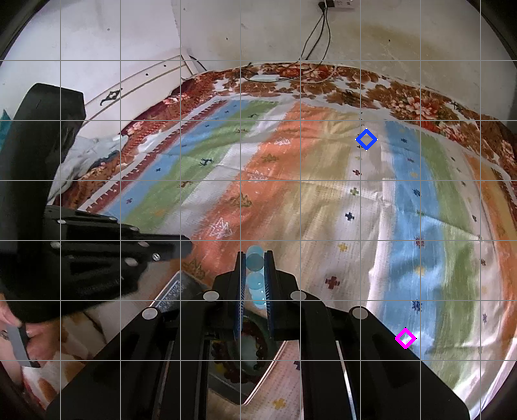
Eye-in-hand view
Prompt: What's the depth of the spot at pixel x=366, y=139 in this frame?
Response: I'd say 17.3 in.

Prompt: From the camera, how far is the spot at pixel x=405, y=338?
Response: Around 6.5 in.

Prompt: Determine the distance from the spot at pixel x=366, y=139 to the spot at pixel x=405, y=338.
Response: Just about 18.0 in.

